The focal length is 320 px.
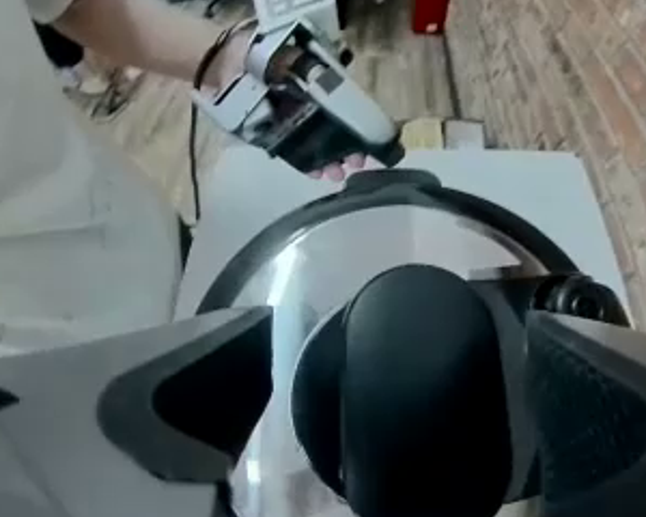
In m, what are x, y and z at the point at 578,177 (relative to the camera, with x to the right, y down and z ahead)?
(0.396, -0.106, 0.402)

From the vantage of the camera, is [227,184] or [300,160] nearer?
[300,160]

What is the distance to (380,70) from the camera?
1.507m

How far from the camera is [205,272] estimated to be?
18.16 inches

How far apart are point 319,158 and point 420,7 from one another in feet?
5.880

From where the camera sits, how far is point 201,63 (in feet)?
0.933

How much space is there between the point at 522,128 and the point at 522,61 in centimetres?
17.8

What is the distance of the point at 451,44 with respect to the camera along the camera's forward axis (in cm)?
134.6

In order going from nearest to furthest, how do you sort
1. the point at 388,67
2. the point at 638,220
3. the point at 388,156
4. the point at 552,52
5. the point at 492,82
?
the point at 388,156
the point at 638,220
the point at 552,52
the point at 492,82
the point at 388,67

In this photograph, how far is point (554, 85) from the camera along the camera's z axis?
1.580 ft

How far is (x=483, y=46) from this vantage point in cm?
87.5

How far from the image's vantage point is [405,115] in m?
1.376

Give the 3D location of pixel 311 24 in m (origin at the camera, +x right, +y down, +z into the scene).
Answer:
(-0.017, -0.182, 0.218)

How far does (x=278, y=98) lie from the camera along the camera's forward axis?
26.5 cm

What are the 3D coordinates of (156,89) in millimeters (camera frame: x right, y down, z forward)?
(-1042, -927, 1734)

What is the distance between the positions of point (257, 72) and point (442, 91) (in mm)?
1476

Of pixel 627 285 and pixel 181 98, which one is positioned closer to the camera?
pixel 627 285

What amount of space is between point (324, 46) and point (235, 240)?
303mm

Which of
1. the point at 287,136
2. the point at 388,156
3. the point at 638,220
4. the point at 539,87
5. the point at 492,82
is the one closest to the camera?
the point at 388,156

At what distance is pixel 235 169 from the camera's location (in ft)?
1.666

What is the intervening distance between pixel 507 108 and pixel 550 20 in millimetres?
305

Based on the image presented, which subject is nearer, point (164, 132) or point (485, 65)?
point (485, 65)

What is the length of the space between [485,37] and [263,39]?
3.383 ft
